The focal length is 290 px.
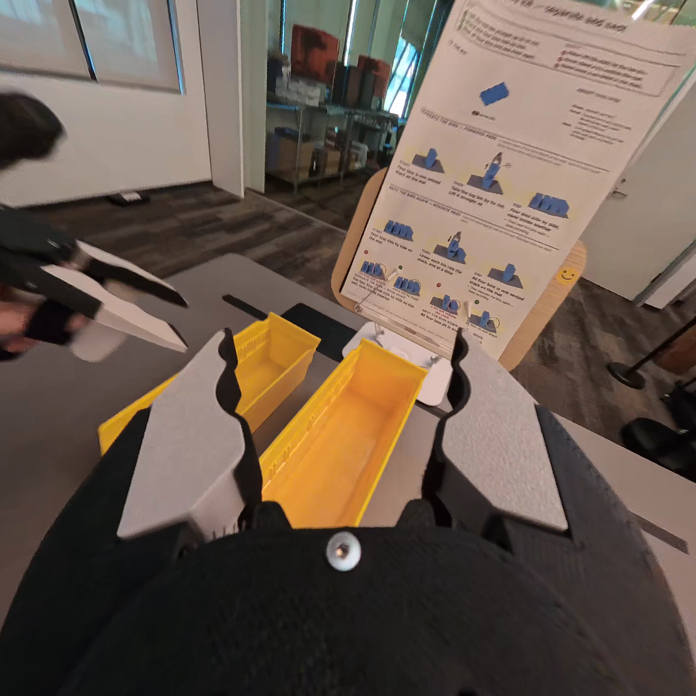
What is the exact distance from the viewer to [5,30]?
1673mm

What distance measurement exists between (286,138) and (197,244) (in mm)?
1832

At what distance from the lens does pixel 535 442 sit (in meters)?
0.074

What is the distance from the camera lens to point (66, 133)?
2052 mm

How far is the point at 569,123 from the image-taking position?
0.369 m

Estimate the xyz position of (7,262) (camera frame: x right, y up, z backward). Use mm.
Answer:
(-215, 54, -184)

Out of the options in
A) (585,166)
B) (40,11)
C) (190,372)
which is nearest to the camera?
(190,372)

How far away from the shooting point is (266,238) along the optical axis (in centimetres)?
254.3

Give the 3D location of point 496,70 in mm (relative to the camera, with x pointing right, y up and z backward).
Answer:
(194, 361, -380)

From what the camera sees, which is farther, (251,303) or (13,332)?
(251,303)

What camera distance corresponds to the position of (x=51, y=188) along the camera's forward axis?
2.091 metres

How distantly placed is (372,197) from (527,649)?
51.7cm

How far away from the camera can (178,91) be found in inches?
101.34

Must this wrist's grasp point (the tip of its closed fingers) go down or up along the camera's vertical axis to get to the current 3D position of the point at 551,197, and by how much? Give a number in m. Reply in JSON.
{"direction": "up", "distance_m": 0.188}

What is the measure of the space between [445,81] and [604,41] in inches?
7.01

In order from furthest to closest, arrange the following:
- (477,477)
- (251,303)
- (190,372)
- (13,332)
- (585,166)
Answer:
(251,303) → (585,166) → (13,332) → (190,372) → (477,477)

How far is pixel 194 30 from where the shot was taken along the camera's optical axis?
242.1 centimetres

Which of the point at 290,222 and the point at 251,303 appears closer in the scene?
the point at 251,303

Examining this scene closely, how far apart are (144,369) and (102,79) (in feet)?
9.635

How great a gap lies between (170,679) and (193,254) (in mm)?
2457

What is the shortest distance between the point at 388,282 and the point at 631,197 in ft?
13.271

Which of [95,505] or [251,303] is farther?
[251,303]

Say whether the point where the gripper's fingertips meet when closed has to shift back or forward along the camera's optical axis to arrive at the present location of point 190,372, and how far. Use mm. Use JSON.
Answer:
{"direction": "back", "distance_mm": 54}

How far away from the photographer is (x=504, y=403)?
8.6 centimetres

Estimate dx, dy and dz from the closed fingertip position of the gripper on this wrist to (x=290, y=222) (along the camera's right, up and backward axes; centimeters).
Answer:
(-57.2, 123.8, -276.4)

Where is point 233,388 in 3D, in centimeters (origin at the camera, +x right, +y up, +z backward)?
(-4.1, -1.4, -10.4)

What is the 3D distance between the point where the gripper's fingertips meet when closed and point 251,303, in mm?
574
